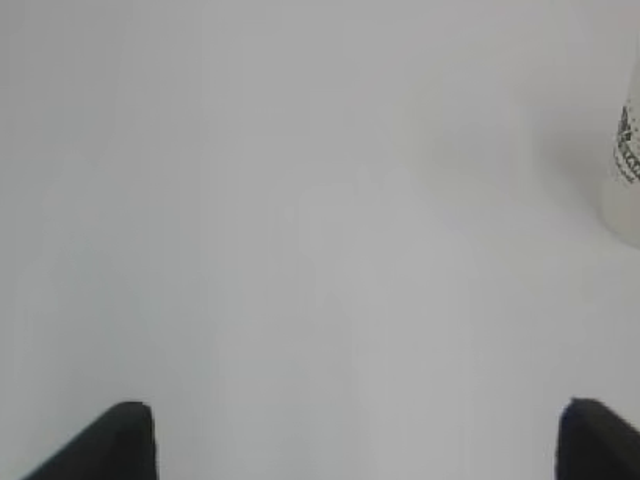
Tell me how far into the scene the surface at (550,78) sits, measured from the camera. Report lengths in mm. 530 mm
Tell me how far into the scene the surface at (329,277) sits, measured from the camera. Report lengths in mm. 423 mm
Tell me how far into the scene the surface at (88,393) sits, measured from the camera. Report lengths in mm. 378 mm
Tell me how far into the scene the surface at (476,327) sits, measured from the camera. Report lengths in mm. 404 mm
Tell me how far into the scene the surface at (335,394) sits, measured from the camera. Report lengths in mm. 379 mm
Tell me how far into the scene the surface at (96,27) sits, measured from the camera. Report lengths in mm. 559 mm
